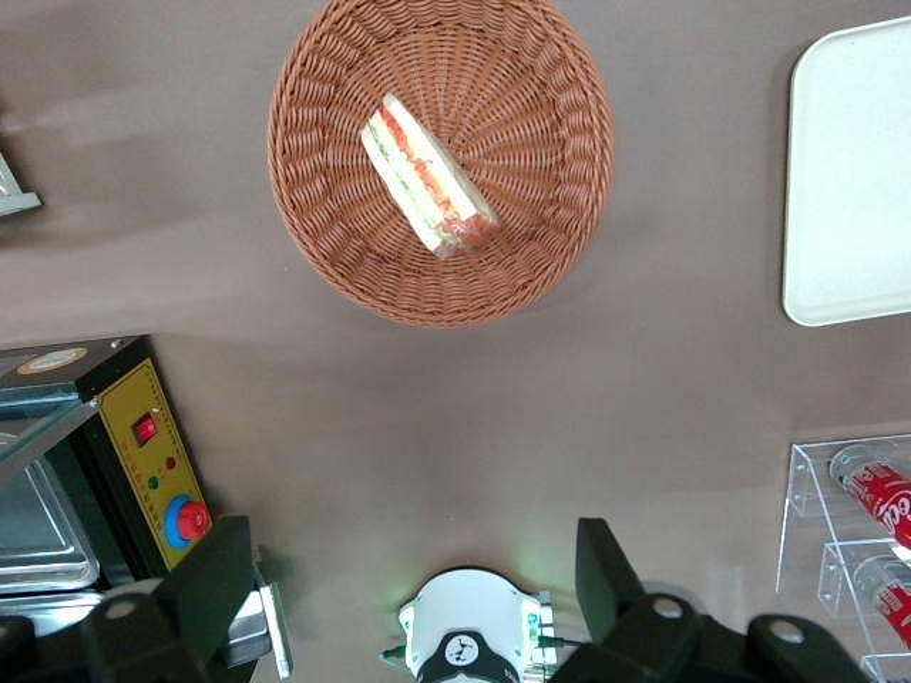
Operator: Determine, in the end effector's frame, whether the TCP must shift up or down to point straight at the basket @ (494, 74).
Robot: up
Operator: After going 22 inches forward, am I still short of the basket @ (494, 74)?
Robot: no
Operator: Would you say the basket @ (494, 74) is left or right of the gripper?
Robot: right
